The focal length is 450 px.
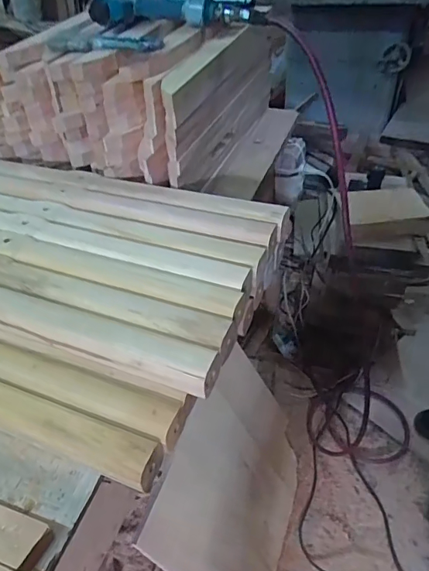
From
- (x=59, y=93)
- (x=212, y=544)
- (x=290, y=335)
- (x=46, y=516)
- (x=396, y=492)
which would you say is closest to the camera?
(x=46, y=516)

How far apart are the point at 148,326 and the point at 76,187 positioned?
0.347 m

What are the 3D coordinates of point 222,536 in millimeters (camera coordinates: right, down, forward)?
(17, 516, 908)

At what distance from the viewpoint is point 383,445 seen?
4.130ft

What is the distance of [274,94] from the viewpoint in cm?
233.4

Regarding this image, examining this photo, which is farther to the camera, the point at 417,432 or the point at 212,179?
the point at 417,432

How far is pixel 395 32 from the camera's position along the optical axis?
183.7cm

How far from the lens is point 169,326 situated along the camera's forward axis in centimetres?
51.5

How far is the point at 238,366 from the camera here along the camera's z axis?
103.9 centimetres

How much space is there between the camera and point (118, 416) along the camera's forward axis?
482 millimetres

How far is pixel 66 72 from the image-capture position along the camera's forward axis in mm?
736

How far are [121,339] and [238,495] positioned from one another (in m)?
0.642

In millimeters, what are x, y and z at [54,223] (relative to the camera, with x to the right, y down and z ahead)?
(-241, -93, 676)

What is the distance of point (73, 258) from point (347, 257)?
2.944ft

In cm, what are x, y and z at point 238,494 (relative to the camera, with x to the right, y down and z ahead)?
(5.4, 46.1, 98.2)

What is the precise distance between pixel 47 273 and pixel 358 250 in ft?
2.980

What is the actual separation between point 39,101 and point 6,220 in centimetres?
27.3

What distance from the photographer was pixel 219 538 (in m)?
0.903

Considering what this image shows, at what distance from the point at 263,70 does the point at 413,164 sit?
1.110m

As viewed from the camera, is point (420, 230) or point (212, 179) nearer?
point (212, 179)

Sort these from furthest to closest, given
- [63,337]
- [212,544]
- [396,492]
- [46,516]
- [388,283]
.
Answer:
[388,283] → [396,492] → [212,544] → [63,337] → [46,516]

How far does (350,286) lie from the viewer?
54.12 inches
